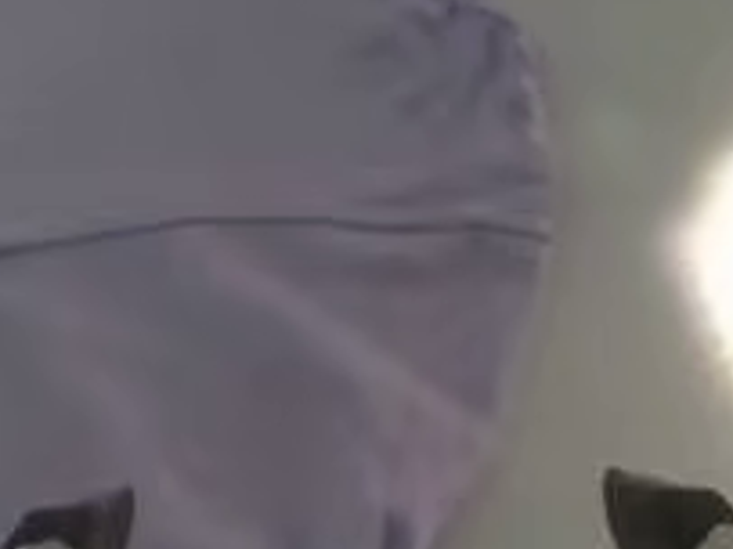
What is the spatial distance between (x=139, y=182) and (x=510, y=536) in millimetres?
156

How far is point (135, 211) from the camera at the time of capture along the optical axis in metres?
0.339

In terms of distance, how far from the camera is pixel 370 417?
0.284m

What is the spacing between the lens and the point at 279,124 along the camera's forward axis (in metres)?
0.382

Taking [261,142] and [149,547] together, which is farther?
[261,142]

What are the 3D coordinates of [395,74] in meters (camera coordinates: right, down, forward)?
(0.010, -0.069, 0.411)

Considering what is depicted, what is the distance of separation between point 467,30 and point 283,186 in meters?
0.121

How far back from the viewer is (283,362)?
296mm

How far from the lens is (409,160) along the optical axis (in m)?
0.369

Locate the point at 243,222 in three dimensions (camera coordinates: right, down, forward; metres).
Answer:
(-0.035, -0.015, 0.339)

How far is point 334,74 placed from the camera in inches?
16.12

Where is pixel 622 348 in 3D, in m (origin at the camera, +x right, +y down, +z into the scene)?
(0.067, 0.019, 0.317)

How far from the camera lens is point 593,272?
34.0cm

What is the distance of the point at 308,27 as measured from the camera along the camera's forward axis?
43.4 centimetres

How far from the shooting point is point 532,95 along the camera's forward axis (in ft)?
1.324

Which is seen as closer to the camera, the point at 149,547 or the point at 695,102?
the point at 149,547

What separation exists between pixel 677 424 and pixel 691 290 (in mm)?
53

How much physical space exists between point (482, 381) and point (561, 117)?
0.443 ft

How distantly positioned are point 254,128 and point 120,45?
7.1cm

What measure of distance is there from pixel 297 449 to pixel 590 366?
8.2 centimetres
